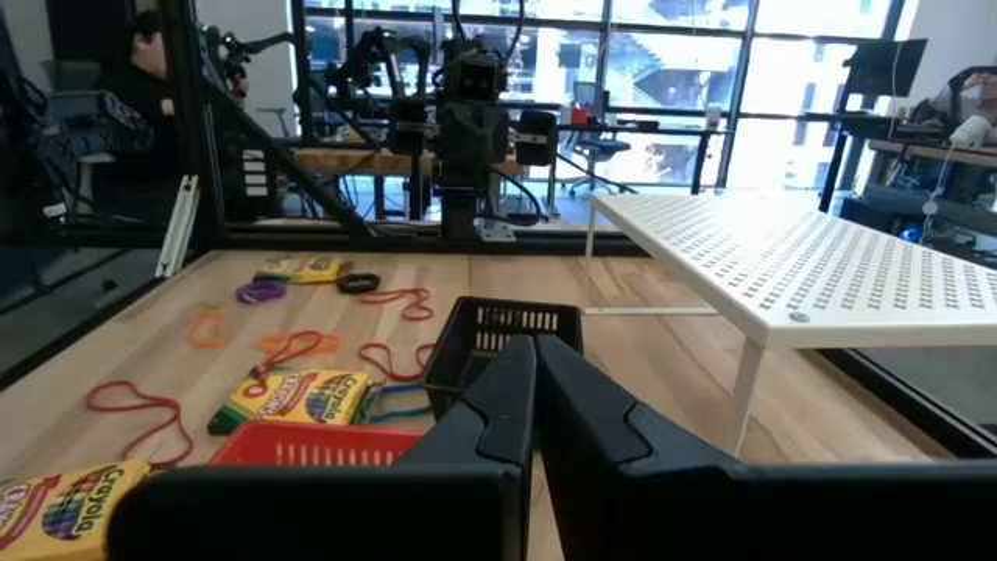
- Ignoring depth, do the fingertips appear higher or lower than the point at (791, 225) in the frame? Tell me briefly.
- In the frame, the fingertips appear lower than the point at (791, 225).
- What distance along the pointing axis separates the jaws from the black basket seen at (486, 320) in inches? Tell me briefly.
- The black basket seen at (486, 320) is 13.1 inches ahead.
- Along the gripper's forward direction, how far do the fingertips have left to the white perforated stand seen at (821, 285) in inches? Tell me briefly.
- That'd be 7.2 inches.
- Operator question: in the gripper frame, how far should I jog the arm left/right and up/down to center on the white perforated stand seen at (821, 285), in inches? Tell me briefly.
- Move 7.2 inches right and 2.1 inches down.
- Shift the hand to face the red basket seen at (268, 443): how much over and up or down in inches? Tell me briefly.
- Approximately 5.7 inches left and 5.5 inches down.
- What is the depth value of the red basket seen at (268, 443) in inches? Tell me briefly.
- The red basket seen at (268, 443) sits about 11.7 inches away.
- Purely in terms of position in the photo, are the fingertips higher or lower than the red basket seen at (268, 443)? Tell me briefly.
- The fingertips are higher in the photo.
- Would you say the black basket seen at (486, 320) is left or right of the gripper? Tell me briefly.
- Should be left.
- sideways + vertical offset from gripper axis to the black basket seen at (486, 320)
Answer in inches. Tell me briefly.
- Shift 0.8 inches left and 5.8 inches down.
